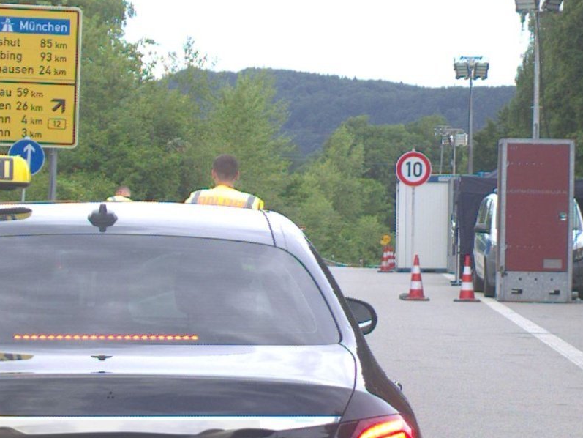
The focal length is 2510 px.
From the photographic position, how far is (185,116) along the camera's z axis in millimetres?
64030

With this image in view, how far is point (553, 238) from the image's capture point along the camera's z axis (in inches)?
1638

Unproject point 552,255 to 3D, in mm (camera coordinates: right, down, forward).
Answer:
(4334, 594, 41630)

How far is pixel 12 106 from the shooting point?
5199 cm

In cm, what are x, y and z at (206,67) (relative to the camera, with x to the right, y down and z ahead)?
(-243, -429, 7149)

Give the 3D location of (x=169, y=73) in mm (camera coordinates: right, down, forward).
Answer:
(-3126, -3693, 64273)

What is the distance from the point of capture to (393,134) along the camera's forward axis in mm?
42286

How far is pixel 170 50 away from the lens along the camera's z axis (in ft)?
211

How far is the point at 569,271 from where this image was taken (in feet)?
136

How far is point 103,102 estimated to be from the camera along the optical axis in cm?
5472

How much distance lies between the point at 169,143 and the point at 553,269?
21115 millimetres

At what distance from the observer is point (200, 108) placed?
63.8 meters

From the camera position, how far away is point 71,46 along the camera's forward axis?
52.2 meters
